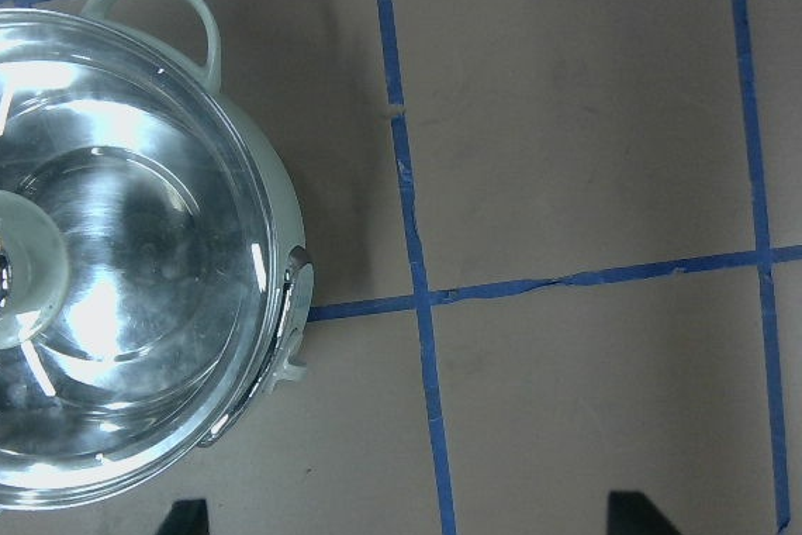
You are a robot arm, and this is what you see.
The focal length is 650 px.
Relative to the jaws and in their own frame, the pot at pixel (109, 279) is 14.6 centimetres left, 3.3 centimetres up and 19.9 centimetres forward.
